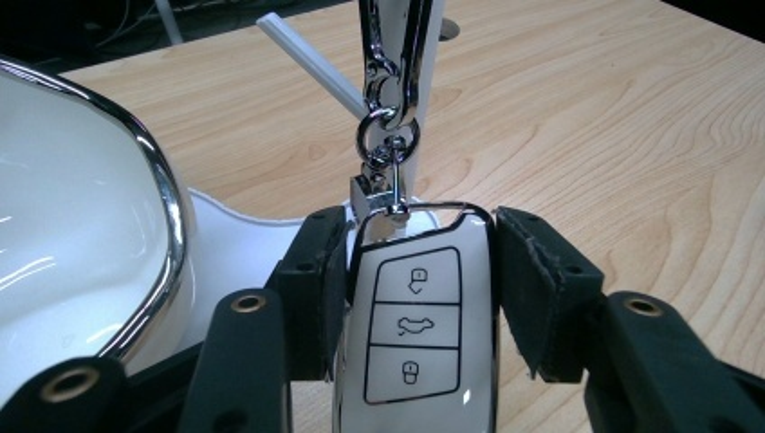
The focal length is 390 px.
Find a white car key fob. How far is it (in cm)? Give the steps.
Position in the image: (415, 383)
Opposite edges: (349, 318), (495, 318)
Size in pixels = 495 - 349 = 146 px
Actual size ~ 3.3 cm
Distance from the camera = focal length * actual size / size in pixels = 390 * 3.3 / 146 = 8.8 cm
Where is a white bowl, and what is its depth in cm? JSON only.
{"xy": [96, 215], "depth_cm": 15.9}
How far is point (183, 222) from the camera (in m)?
0.123
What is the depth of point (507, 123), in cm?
27.5
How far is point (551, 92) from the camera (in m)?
0.300
